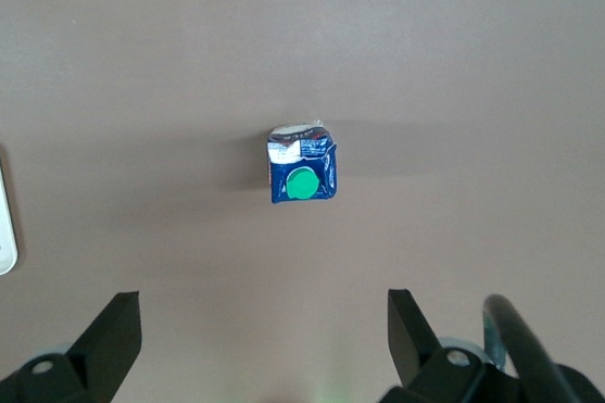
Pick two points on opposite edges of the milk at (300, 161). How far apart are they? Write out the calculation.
Real size ≈ 6.9 cm
Endpoints: (268, 164), (334, 159)
Apparent size = sqrt((334 - 268)^2 + (164 - 159)^2) = 66 px
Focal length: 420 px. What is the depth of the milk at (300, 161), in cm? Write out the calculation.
Distance from the camera = focal length * real size / apparent size = 420 * 6.9 / 66 = 43.9 cm
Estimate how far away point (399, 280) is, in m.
0.67
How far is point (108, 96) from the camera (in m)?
0.61
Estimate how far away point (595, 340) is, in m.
0.69
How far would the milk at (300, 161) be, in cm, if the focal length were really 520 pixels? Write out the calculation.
Distance from the camera = focal length * real size / apparent size = 520 * 6.9 / 66 = 54.4 cm
